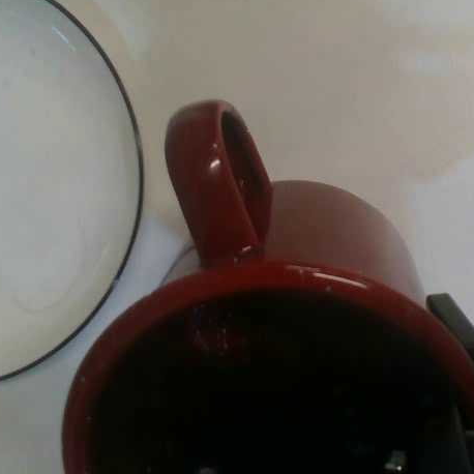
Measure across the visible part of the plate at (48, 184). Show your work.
Actual size ≈ 15.5 cm
Edge pixels: (65, 9), (65, 345)
Apparent size = 345 − 9 = 336 px
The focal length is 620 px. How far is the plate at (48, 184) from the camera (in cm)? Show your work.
Distance from the camera = focal length × actual size ÷ apparent size = 620 × 15.5 ÷ 336 = 28.6 cm
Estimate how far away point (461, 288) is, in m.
0.288
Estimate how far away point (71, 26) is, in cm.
29.1
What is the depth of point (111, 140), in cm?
29.3
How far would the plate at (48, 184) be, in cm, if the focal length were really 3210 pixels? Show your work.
Distance from the camera = focal length × actual size ÷ apparent size = 3210 × 15.5 ÷ 336 = 148.1 cm
